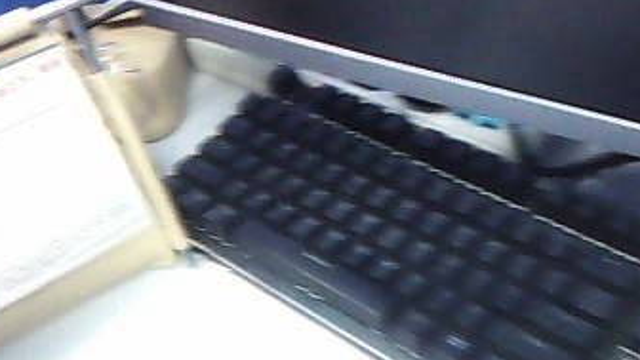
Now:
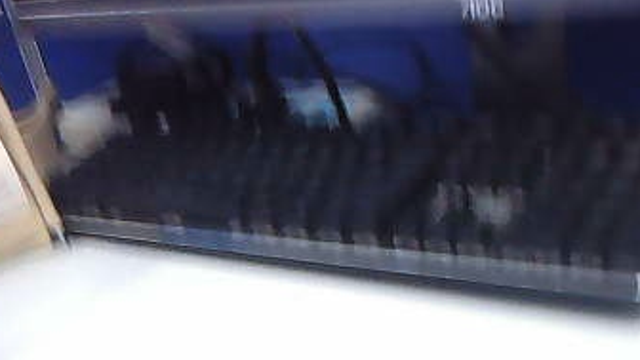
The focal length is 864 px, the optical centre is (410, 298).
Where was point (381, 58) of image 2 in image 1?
hidden
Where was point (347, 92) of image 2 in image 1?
hidden
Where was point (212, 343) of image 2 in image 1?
out of view
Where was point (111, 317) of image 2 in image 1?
out of view
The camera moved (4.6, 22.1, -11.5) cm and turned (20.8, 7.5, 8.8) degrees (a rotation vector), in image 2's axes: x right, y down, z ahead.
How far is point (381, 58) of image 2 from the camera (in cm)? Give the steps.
In image 1: hidden, so can't triangulate
Depth ≈ 67.7 cm
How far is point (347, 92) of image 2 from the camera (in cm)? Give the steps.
In image 1: hidden, so can't triangulate
Depth ≈ 68.7 cm
